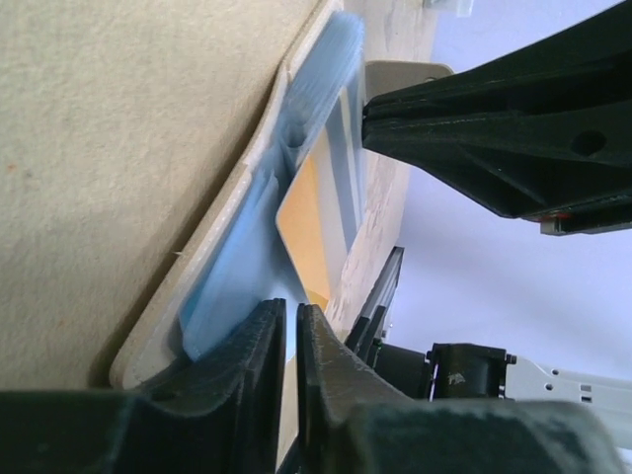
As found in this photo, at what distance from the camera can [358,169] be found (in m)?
0.193

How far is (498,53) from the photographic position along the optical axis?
0.609 meters

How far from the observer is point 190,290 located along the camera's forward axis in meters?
0.096

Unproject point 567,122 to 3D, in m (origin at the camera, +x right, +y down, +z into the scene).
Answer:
(0.080, -0.036, 0.136)

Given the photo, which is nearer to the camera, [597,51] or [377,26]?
[597,51]

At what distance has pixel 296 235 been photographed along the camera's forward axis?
14.7cm

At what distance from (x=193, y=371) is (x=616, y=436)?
42.1 centimetres

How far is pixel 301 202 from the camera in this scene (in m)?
0.143

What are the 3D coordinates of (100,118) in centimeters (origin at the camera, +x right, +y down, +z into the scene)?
(-3.6, -2.0, 7.0)

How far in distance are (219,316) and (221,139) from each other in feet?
0.149

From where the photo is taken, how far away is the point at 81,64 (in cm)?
6.5

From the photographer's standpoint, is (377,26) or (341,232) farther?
(377,26)

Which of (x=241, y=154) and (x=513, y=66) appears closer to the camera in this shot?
(x=241, y=154)

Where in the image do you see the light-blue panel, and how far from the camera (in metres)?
(227, 286), 0.112 metres

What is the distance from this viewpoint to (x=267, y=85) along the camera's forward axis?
12.7cm

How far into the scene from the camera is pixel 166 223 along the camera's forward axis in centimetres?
9.3

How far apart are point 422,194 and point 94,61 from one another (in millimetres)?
659

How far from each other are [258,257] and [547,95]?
12.0cm
